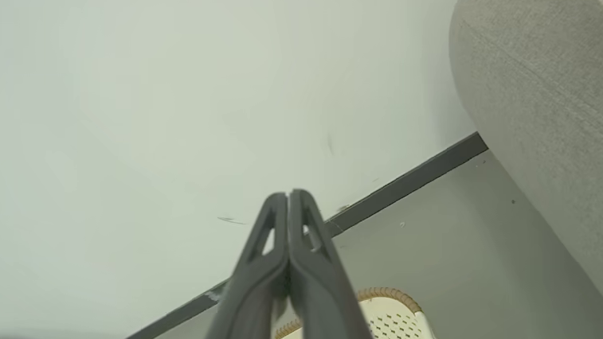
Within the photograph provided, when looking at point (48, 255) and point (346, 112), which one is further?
point (48, 255)

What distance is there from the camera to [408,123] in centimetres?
64.9

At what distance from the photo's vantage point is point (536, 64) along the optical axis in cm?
28.1

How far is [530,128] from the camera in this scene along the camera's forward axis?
295 mm

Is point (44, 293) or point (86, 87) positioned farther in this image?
point (44, 293)

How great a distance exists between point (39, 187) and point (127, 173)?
0.573 feet

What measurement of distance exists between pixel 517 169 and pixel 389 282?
1.126 feet

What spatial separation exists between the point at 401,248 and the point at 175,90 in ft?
1.46

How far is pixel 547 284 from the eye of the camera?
1.648 feet

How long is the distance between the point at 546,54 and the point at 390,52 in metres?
0.32

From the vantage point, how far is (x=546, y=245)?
1.747 feet

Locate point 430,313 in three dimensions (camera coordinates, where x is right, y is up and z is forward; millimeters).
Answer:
(184, -205, 569)

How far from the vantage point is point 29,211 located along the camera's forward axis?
71.7cm

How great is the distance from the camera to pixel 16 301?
893mm

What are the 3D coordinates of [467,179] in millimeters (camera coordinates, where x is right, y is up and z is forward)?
(278, -18, 684)

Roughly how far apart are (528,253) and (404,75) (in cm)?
29.6

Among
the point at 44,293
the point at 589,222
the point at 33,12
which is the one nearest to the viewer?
the point at 589,222

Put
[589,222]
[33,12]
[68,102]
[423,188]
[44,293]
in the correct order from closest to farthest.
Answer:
[589,222]
[33,12]
[68,102]
[423,188]
[44,293]

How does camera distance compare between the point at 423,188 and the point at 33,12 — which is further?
the point at 423,188

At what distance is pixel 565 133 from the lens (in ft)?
0.84

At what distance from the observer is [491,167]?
26.26 inches

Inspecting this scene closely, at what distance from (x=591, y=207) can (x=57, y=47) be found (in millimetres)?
621

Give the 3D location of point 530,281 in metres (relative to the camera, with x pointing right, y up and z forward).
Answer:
(0.291, -0.143, 0.516)
